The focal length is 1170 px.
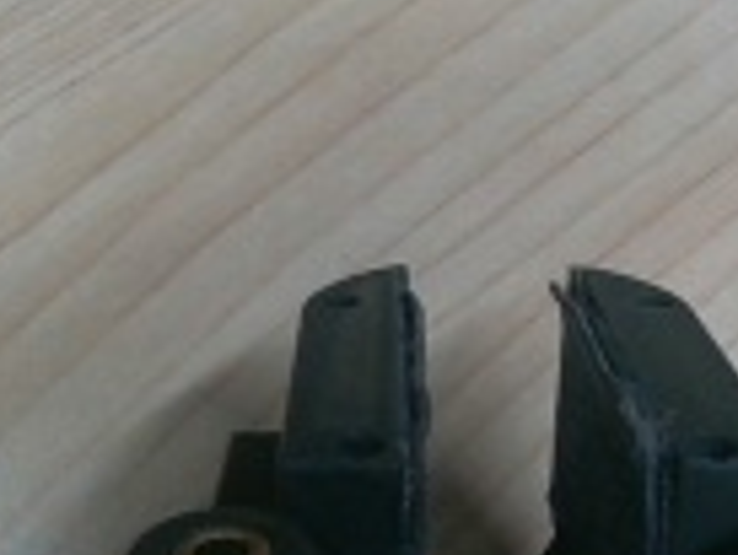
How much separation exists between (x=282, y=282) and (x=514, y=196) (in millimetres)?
28

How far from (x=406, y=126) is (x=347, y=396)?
0.061 metres

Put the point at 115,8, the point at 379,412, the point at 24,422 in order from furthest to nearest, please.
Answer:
the point at 115,8, the point at 24,422, the point at 379,412

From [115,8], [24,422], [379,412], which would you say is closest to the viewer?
[379,412]

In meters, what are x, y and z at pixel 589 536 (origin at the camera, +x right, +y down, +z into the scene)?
(0.016, 0.019, 0.085)

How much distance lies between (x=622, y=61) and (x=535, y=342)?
3.8cm

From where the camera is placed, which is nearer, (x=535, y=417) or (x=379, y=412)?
(x=379, y=412)

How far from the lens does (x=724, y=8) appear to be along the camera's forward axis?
0.472 ft

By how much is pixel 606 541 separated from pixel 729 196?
0.206ft

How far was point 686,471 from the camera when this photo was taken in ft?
0.233

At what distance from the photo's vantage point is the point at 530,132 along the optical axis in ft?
0.443

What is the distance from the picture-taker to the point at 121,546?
0.370ft

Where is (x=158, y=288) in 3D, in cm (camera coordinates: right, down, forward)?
(-2.2, 0.1, 12.5)

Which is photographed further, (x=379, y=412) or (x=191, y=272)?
(x=191, y=272)

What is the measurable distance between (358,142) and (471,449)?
3.8cm

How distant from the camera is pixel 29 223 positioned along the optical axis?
0.419 ft

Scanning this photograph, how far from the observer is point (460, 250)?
128 mm

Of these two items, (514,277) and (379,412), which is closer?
(379,412)

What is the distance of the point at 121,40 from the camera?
13.8 centimetres

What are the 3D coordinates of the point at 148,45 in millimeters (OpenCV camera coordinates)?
(-26, -27, 138)

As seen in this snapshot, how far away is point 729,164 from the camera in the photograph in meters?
0.134

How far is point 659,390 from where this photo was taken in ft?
0.257

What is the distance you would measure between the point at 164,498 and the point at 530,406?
0.126 ft
